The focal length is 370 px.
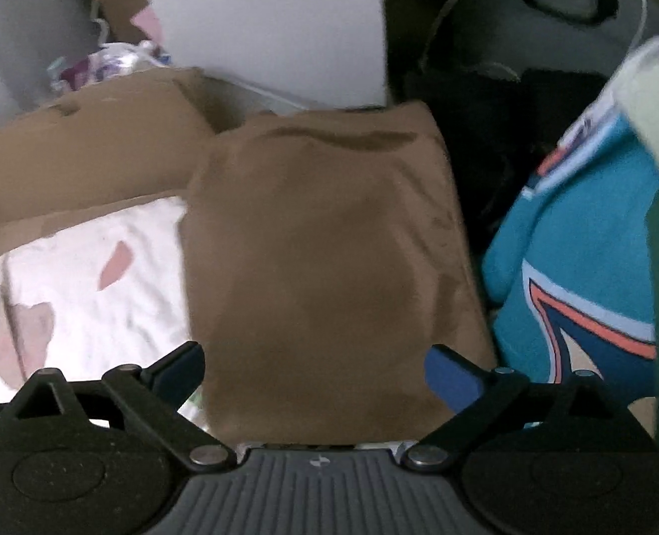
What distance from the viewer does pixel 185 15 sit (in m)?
0.295

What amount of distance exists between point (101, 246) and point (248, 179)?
1.044 feet

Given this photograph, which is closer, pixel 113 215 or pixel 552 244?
pixel 552 244

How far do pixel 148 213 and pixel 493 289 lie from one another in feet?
1.519

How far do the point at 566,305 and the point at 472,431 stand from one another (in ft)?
0.486

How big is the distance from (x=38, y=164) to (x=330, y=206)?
502mm

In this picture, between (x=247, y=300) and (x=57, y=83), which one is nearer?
(x=247, y=300)

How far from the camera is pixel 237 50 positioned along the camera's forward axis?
1.122ft

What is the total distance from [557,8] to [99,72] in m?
0.657

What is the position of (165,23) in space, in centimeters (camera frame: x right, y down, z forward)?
(-16.8, -25.2, 29.9)

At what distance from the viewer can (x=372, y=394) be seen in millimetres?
283

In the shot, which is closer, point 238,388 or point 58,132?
point 238,388

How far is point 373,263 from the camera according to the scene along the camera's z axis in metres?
0.307

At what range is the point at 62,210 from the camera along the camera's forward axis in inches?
21.96

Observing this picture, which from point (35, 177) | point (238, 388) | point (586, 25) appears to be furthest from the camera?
point (35, 177)

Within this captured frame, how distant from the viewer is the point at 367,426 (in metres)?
0.280

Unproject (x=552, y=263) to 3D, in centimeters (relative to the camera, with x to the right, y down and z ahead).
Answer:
(12.4, -0.2, 18.2)

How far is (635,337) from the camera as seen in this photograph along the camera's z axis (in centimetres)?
11.9

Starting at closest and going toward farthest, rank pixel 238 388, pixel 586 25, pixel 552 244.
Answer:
1. pixel 552 244
2. pixel 238 388
3. pixel 586 25

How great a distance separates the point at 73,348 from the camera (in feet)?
1.384

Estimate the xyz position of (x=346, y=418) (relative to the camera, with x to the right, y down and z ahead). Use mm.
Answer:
(14, 121, 283)

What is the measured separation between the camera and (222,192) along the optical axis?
336 mm

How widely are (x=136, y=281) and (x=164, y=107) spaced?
22.9cm
